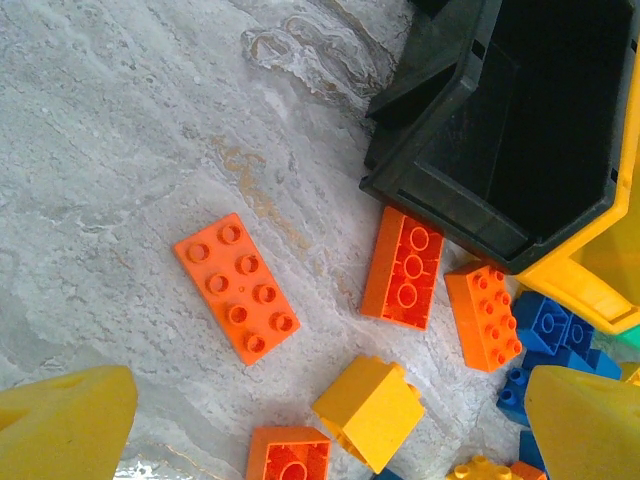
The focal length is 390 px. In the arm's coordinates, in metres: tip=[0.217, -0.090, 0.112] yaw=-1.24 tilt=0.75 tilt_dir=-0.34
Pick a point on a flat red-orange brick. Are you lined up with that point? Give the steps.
Flat red-orange brick: at (237, 286)
Where the gripper would land, going straight down: (219, 339)
Gap right in the picture ≈ 0.005 m
Gap up in the picture ≈ 0.024 m
Picture right, in the arm's axes = (cos(yaw), sin(yaw)) = (cos(-1.24), sin(-1.24)) = (0.325, -0.946)
Picture up, in the arm's axes = (-sin(yaw), cos(yaw)) = (0.946, 0.325)
Move = gap right × picture right + gap up × picture up = 0.005 × (0.325, -0.946) + 0.024 × (0.946, 0.325) = (0.024, 0.003) m
Goal = tip + move = (0.217, -0.090) + (0.024, 0.003) = (0.241, -0.087) m
Distance to move = √(0.024² + 0.003²) = 0.024 m
Lined up (within 0.02 m)? 0.024 ≥ 0.02, so no
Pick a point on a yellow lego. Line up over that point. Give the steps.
Yellow lego: at (370, 410)
Where the gripper would land, going straight down: (219, 339)
Gap right in the picture ≈ 0.063 m
Gap up in the picture ≈ -0.033 m
Picture right, in the arm's axes = (cos(yaw), sin(yaw)) = (cos(-1.24), sin(-1.24)) = (0.325, -0.946)
Picture up, in the arm's axes = (-sin(yaw), cos(yaw)) = (0.946, 0.325)
Move = gap right × picture right + gap up × picture up = 0.063 × (0.325, -0.946) + (-0.033) × (0.946, 0.325) = (-0.011, -0.070) m
Goal = tip + move = (0.217, -0.090) + (-0.011, -0.070) = (0.206, -0.160) m
Distance to move = √((-0.011)² + (-0.070)²) = 0.071 m
Lined up before moving (within 0.02 m)? 0.071 ≥ 0.02, so no
